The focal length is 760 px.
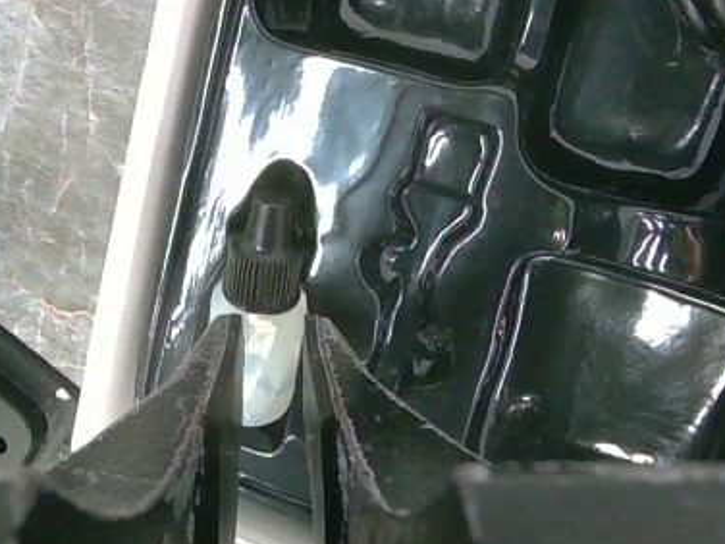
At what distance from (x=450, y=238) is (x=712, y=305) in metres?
0.048

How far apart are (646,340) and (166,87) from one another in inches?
4.09

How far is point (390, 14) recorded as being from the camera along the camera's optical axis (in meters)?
0.167

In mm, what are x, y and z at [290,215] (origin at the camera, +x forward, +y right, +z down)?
(152, -15, -12)

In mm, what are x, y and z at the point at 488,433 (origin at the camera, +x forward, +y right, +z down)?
(158, 25, 32)

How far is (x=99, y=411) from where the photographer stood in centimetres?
16.4

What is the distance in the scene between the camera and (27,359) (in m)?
0.239

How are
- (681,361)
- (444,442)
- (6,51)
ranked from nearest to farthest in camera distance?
(444,442), (681,361), (6,51)

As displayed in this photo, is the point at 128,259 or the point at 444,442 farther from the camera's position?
the point at 128,259

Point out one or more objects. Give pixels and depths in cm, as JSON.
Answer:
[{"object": "black ribbed cap", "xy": [270, 272], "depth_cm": 15.2}]

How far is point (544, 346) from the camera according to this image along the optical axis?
0.151 metres

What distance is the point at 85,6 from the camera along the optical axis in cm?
21.2

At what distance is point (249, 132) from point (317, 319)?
40mm

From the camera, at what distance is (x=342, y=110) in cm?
14.8

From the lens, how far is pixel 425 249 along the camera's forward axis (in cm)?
15.2

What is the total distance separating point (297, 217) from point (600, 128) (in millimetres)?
63

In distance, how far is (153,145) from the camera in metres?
0.148
